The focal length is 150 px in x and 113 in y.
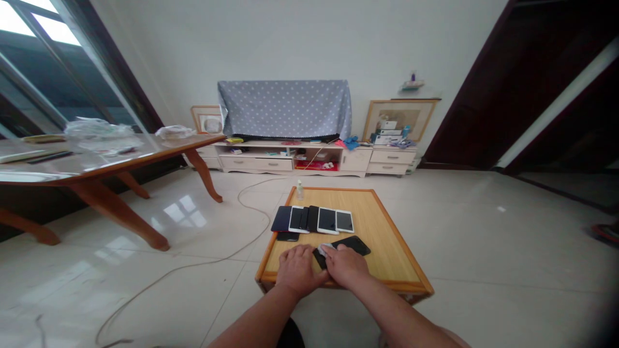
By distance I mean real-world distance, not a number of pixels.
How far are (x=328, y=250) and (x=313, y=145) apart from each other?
1555mm

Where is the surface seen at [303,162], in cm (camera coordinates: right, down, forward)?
(-10.9, -28.7, 214.0)

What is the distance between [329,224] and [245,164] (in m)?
1.74

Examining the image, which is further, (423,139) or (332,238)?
(423,139)

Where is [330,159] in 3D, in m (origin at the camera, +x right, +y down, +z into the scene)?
(0.251, -0.338, 2.028)

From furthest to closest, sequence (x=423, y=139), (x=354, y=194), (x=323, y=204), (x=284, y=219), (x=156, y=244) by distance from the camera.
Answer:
(x=423, y=139)
(x=156, y=244)
(x=354, y=194)
(x=323, y=204)
(x=284, y=219)

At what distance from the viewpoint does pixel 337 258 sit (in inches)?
14.60

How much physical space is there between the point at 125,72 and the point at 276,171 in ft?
6.68

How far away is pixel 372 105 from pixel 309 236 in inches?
76.41

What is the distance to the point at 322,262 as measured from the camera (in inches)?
16.85

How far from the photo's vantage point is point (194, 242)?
3.405 ft

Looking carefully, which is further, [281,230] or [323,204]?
[323,204]

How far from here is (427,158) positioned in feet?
6.74

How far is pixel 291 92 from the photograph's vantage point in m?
1.52

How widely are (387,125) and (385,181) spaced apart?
869 millimetres

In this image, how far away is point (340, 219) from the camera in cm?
58.1

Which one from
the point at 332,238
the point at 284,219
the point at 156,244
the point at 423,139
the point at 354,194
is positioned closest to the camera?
the point at 332,238

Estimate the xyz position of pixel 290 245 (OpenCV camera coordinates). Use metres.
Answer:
(-0.066, 0.285, 0.490)

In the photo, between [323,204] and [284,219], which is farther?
[323,204]

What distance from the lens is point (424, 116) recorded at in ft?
5.73

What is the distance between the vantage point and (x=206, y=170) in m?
1.21

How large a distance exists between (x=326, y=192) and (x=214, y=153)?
1.84 meters

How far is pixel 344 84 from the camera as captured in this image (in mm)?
1439
